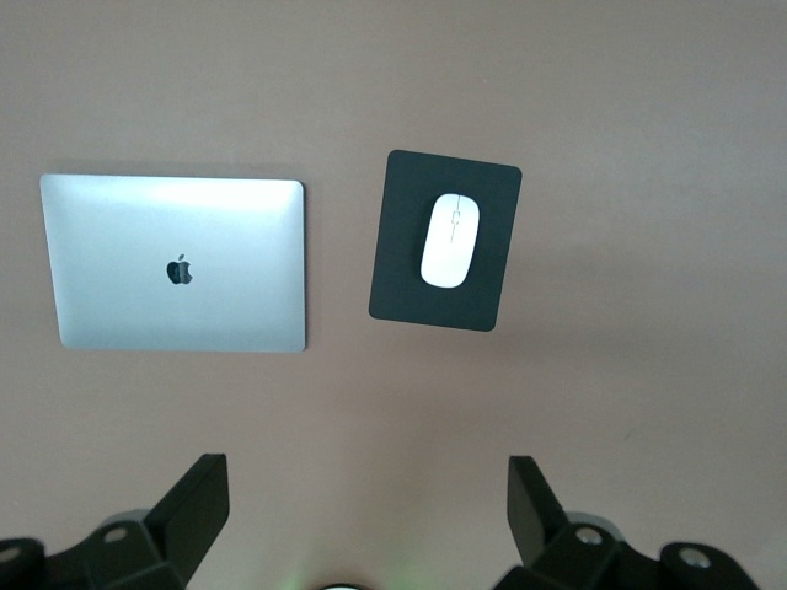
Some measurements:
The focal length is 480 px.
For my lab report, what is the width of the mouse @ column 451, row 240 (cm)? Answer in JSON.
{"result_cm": 5.8}
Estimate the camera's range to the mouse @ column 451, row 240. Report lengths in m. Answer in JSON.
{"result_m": 0.570}
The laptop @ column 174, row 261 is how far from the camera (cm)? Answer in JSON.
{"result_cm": 57.6}
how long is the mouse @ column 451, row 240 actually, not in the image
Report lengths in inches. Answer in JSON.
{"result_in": 4.4}
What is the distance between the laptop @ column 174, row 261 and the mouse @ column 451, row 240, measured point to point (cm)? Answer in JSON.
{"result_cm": 33.7}
